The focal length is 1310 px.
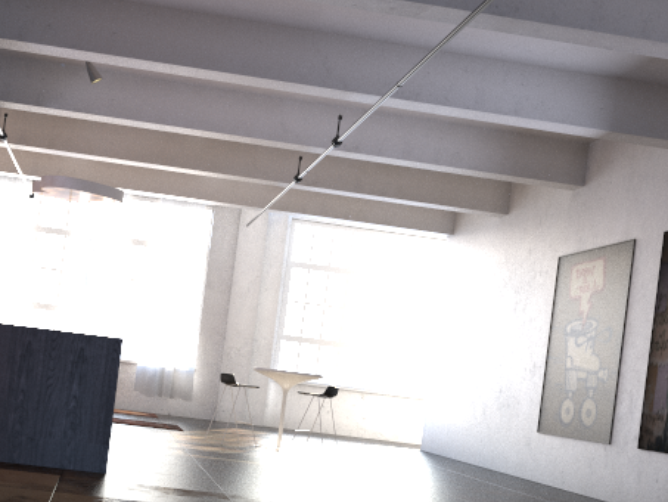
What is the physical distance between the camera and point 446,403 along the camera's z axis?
1992cm

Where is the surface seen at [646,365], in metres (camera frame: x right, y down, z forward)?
(3.04, 1.12, 12.82)

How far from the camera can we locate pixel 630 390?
13.1 metres

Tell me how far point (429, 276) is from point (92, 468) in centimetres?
1539

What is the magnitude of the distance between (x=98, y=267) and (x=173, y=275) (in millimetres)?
1319

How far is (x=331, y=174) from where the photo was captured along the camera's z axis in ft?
58.5

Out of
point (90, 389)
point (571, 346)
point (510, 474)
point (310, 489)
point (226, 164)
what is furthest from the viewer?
point (226, 164)

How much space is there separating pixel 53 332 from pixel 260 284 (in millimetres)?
14113

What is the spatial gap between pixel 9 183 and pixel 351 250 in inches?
243

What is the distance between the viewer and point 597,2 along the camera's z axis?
9.36 meters

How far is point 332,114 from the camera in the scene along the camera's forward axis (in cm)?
1494

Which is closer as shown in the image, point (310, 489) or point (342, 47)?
point (310, 489)

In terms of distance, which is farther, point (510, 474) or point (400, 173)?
point (400, 173)

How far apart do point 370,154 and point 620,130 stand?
3408mm

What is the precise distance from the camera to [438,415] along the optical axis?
66.4 ft

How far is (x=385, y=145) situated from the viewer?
15.0 m

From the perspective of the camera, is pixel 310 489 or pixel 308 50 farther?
pixel 308 50

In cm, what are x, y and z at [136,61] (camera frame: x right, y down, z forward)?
(-176, -168, 1176)

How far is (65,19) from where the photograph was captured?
11.6 metres

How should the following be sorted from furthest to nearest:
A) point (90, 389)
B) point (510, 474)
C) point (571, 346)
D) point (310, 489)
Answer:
point (510, 474), point (571, 346), point (310, 489), point (90, 389)

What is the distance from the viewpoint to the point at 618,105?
1242 centimetres

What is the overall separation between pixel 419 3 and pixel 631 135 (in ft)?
13.0

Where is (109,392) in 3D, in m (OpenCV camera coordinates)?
(-1.58, 0.99, 9.11)
